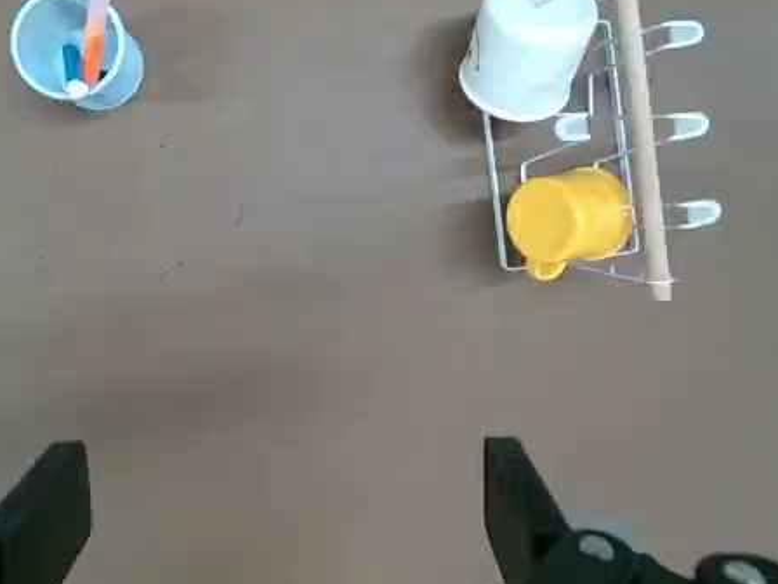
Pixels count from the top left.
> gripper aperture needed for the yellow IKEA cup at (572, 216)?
Roughly 98 mm.
